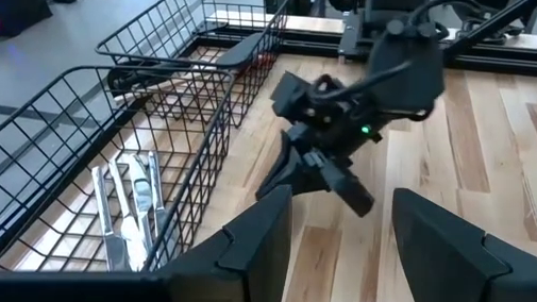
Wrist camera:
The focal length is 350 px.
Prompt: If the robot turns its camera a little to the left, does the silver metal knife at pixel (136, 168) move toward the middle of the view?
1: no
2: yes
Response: 2

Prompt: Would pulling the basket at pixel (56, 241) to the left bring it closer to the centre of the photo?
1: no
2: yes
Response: 1

